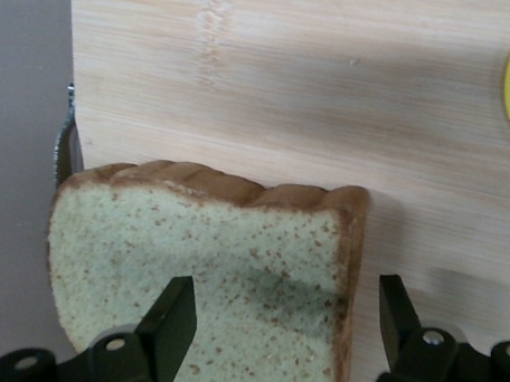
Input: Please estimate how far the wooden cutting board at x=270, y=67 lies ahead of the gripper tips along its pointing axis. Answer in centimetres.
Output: 0.9
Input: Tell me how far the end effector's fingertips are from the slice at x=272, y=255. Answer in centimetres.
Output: 1.7
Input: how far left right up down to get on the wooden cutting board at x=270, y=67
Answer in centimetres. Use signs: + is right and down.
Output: [-0.6, -8.4]
